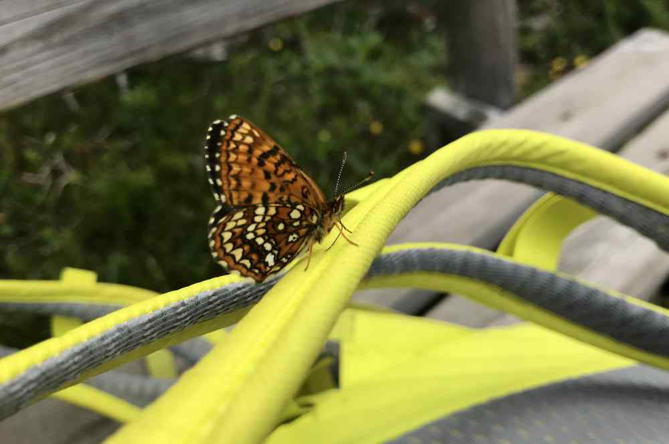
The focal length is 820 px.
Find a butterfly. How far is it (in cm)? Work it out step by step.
Position in the image: (262, 202)
Edge pixels: (221, 120), (308, 266)
Apparent span = √((308 - 221)² + (266 - 120)²) = 170 px
True span ≈ 2.4 cm
Depth = focal length · true span / apparent span = 820 · 2.4 / 170 = 11.6 cm
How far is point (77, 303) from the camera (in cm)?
12.1
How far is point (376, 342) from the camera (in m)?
0.129
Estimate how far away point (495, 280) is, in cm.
11.4
